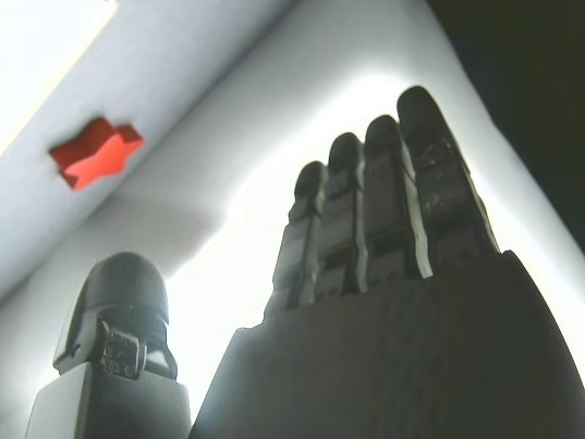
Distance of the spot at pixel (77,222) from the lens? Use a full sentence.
The camera sees the spot at pixel (77,222) at a depth of 366 millimetres.
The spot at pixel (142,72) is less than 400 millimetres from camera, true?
Yes
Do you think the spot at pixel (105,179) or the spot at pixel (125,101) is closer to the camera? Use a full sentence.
Between the spot at pixel (125,101) and the spot at pixel (105,179), the nearer to the camera turns out to be the spot at pixel (125,101).
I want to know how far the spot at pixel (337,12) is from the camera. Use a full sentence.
The spot at pixel (337,12) appears at a camera distance of 290 millimetres.
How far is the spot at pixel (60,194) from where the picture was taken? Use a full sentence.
The camera's distance to the spot at pixel (60,194) comes out to 291 millimetres.
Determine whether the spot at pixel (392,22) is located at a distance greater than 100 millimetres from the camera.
Yes
